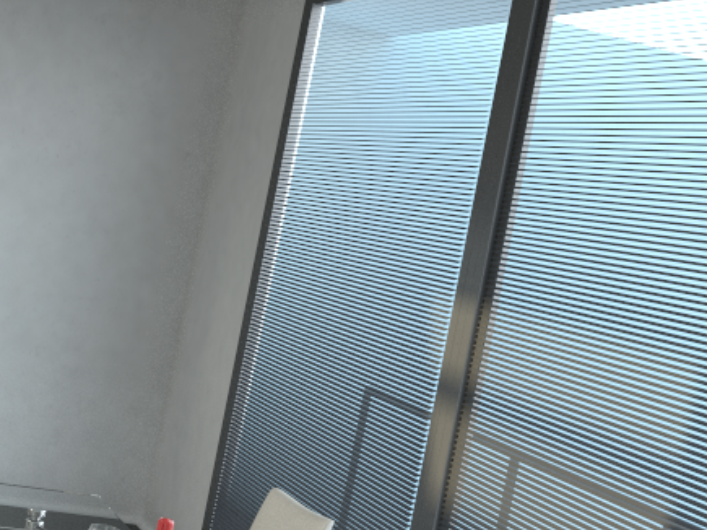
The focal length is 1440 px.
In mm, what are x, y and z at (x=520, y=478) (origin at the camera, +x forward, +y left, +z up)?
(4223, -473, -609)

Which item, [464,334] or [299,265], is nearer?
[464,334]

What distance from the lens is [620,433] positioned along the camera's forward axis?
3.80 metres

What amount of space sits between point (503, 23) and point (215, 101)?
108 inches

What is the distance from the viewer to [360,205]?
553 cm

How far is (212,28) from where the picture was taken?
7.18m

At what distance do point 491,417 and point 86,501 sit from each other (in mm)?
1235

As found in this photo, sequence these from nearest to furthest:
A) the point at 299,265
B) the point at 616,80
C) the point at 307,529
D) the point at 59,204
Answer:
the point at 307,529 < the point at 616,80 < the point at 299,265 < the point at 59,204

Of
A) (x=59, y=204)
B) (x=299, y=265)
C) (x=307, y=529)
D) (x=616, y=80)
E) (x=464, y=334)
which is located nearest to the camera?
(x=307, y=529)

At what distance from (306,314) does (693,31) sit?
2443 mm

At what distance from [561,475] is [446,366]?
2.40 ft

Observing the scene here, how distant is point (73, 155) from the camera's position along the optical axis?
697 cm

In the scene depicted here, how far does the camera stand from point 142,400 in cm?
723

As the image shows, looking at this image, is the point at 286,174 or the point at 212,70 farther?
the point at 212,70

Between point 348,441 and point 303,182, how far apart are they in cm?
133

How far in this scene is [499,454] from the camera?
435 cm

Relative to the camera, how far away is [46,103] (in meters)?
6.89

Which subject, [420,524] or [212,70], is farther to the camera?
[212,70]

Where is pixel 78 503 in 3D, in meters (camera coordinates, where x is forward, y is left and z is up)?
(4.05, 0.78, -0.67)

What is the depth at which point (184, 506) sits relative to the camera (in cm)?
672

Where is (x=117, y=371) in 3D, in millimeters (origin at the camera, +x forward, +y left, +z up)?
(7161, 1178, -532)

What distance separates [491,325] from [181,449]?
2.84m

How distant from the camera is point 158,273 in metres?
7.20
